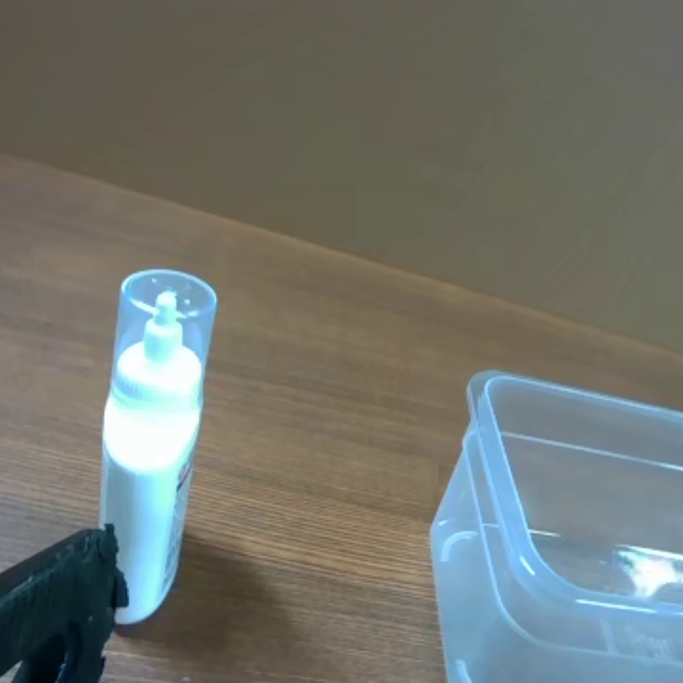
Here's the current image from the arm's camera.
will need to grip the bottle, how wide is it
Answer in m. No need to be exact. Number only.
0.03
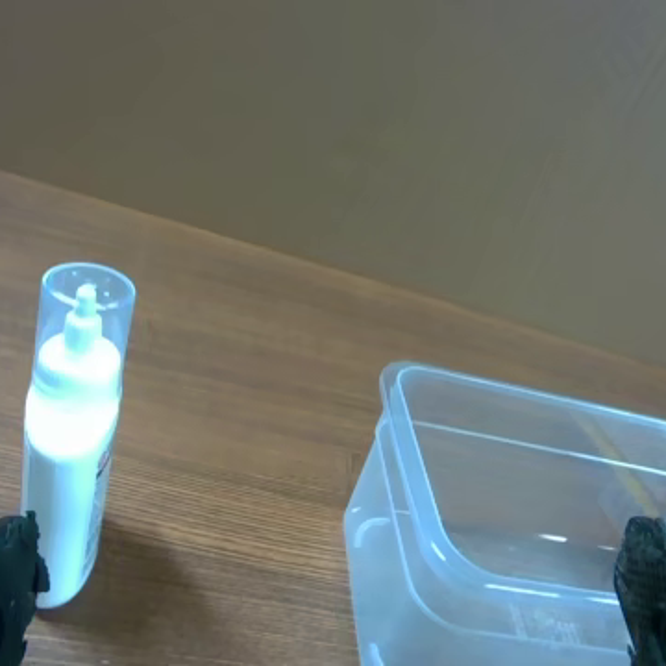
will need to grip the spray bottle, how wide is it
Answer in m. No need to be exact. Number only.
0.03
